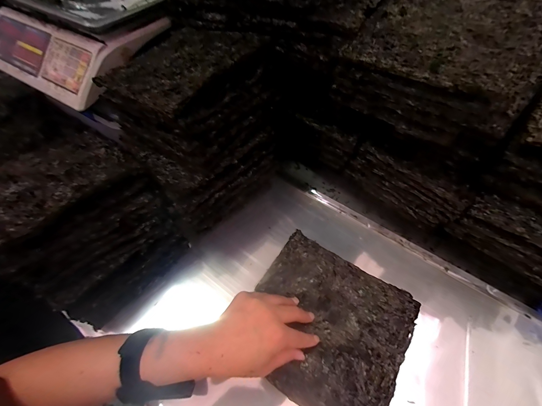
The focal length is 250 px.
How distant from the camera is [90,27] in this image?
0.41 m

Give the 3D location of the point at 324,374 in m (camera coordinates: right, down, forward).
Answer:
(0.064, 0.205, 0.299)

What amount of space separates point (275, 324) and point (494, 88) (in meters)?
0.32

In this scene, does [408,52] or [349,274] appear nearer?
[408,52]

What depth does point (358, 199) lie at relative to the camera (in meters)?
0.55

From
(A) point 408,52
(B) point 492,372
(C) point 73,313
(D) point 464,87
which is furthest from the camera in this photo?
(B) point 492,372

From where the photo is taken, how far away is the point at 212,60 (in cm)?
32.2

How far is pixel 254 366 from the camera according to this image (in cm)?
26.4

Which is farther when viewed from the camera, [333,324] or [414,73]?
[333,324]

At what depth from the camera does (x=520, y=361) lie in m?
0.38

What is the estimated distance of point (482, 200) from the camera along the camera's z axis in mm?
354

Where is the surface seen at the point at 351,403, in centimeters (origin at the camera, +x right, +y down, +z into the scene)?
(9.0, 22.3, 27.9)

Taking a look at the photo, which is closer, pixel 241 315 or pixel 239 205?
pixel 241 315

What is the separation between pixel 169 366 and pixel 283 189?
1.211 ft

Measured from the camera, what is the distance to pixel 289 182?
545mm

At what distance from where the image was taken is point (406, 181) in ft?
1.33

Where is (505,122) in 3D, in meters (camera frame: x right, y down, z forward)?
(0.301, -0.103, 0.323)

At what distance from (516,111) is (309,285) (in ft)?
1.17

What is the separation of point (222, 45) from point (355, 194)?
1.263ft

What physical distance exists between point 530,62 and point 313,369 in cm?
51.9

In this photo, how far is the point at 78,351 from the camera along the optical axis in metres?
0.27

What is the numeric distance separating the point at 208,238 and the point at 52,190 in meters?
0.25

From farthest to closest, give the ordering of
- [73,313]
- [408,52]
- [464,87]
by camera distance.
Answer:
[73,313] → [408,52] → [464,87]
